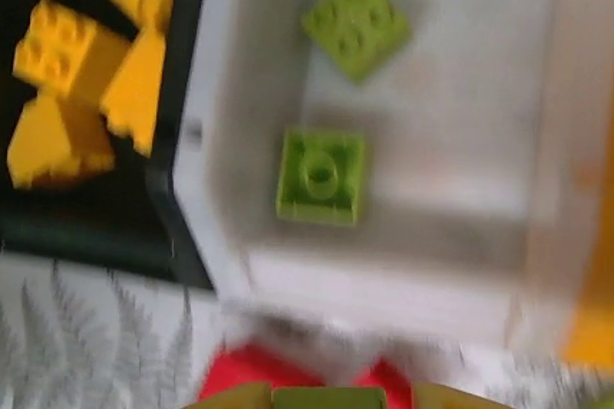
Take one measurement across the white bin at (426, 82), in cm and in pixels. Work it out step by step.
Physical size ≈ 11.8 cm
Opposite edges: (195, 54), (609, 105)
Size in pixels = √((609 − 195)² + (105 − 54)²) = 417 px
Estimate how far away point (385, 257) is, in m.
0.23
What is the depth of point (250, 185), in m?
0.20
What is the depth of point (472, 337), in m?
0.19
